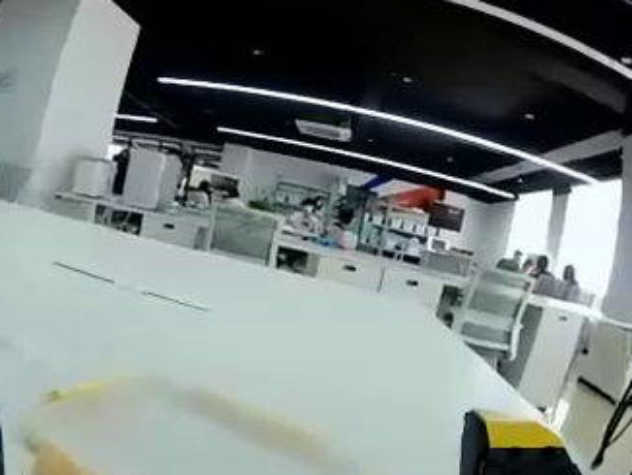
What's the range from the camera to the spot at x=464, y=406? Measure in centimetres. About 42.6 centimetres.
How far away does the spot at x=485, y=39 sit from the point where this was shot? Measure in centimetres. About 300.8 centimetres.
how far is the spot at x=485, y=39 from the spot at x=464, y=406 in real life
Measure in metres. About 3.445 metres.
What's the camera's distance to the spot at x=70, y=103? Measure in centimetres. About 279.0 centimetres.
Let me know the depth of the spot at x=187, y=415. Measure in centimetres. About 27.3 centimetres.
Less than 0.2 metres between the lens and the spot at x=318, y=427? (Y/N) N.
